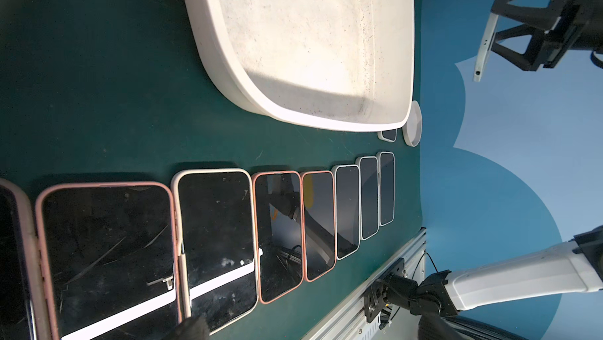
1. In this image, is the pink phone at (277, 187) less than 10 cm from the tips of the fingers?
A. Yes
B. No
B.
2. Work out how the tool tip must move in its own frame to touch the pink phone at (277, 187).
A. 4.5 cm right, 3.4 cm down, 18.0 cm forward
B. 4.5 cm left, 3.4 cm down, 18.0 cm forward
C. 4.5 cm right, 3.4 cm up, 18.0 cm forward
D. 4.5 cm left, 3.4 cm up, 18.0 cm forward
B.
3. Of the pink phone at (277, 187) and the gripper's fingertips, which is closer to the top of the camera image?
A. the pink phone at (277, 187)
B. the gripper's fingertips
A.
